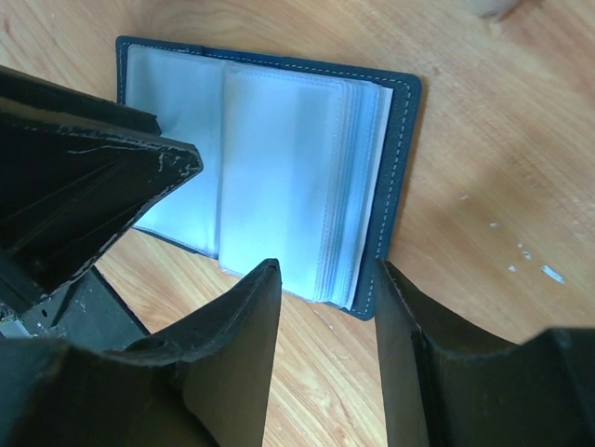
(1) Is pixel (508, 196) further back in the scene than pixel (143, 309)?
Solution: no
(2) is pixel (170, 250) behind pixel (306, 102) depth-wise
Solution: yes
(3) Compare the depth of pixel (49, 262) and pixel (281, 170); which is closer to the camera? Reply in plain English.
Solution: Pixel (49, 262) is closer.
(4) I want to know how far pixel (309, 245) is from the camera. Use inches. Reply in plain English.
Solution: I'd say 7.1 inches.
